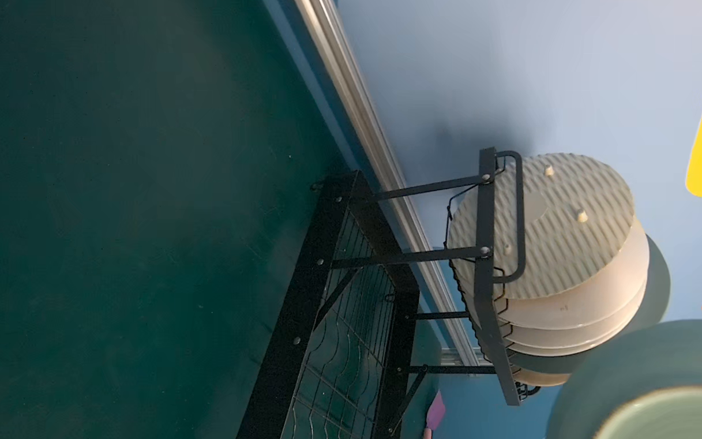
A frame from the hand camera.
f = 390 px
<question>Looking at this photo, what's the depth of the spot at column 339, row 160? (in centimetres) A rough figure will do. Answer in a sentence.</question>
<answer>I'd say 63 cm.</answer>
<question>Between the spot at column 218, row 16 and the spot at column 571, row 413, how far is it? (in centimetres) A rough figure will do. Tell me briefly.</question>
<answer>About 47 cm, straight-line.</answer>
<question>How far back from the lens is the spot at column 209, row 115? (in centimetres) A rough figure will do. Tell me briefly.</question>
<answer>Roughly 41 cm.</answer>
<question>What is the depth value of the spot at column 389, row 315? (in centimetres) A rough figure will do. Answer in a sentence.</question>
<answer>It's about 68 cm away.</answer>
<question>Depth-wise, which is further back, the spot at column 218, row 16 or the spot at column 303, row 38? Answer in a sentence.</question>
<answer>My answer is the spot at column 303, row 38.</answer>
<question>How far is the spot at column 209, row 115 from the spot at column 389, row 315? (in centimetres) A rough figure will do. Tell me briefly.</question>
<answer>42 cm</answer>
<question>Quick one: depth of the spot at column 575, row 105? (in centimetres) A rough figure will do. Tell me briefly.</question>
<answer>Around 51 cm.</answer>
<question>The spot at column 571, row 413: less than 40 cm from camera?</question>
<answer>Yep</answer>
